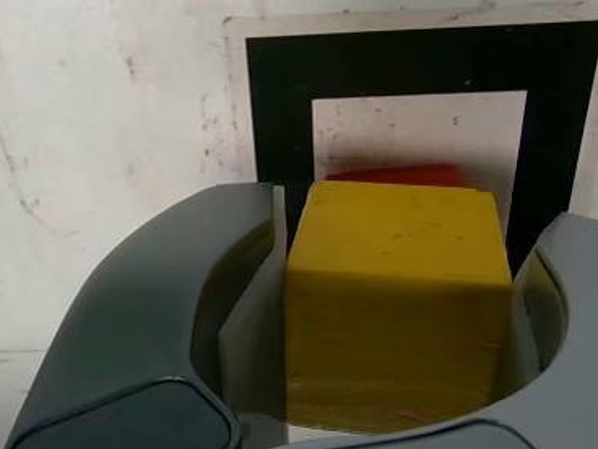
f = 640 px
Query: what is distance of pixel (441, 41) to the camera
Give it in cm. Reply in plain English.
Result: Pixel (441, 41) lies at roughly 17.8 centimetres from the camera.
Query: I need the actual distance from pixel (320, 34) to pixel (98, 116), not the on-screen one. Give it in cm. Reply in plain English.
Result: The 3D distance between pixel (320, 34) and pixel (98, 116) comes to 6.9 centimetres.
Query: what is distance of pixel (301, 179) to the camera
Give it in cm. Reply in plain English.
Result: Relative to the camera, pixel (301, 179) sits at a depth of 19.7 centimetres.
